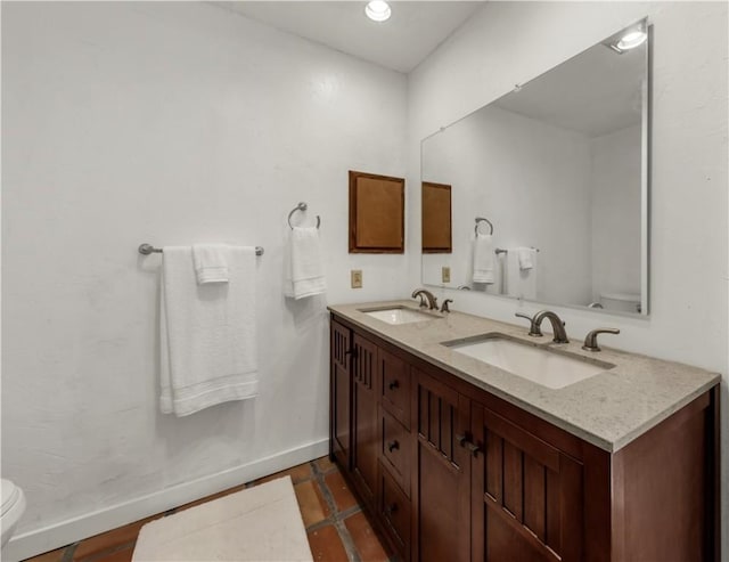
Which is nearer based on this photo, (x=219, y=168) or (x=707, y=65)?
(x=707, y=65)

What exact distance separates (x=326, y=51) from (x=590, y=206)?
1.65 m

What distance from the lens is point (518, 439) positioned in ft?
2.27

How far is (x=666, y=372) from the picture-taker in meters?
0.84

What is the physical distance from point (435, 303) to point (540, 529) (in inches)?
45.8

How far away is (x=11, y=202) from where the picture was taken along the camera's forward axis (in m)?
1.20

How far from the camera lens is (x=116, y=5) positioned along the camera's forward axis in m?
1.35

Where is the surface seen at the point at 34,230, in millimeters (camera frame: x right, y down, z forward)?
(-1324, -201, 1233)

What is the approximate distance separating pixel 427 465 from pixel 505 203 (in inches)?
45.6

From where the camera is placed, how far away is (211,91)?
1525 millimetres

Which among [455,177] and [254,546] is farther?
[455,177]

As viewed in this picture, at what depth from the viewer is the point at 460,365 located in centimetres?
87

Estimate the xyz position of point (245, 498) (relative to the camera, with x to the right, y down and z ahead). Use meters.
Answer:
(-0.59, 1.08, 1.53)

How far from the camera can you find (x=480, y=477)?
79cm

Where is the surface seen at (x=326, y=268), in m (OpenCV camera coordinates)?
(-0.23, -0.07, 1.84)

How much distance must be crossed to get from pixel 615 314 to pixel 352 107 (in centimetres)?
172

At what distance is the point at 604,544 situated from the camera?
0.55 metres

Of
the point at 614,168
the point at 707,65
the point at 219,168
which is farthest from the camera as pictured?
the point at 219,168

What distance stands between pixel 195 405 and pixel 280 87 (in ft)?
5.54

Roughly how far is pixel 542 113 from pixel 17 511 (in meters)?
2.36

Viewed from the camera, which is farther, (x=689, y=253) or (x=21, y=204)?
(x=21, y=204)

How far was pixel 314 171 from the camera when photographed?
178cm

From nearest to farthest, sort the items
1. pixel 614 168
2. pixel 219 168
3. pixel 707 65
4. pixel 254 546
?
pixel 707 65 → pixel 614 168 → pixel 254 546 → pixel 219 168
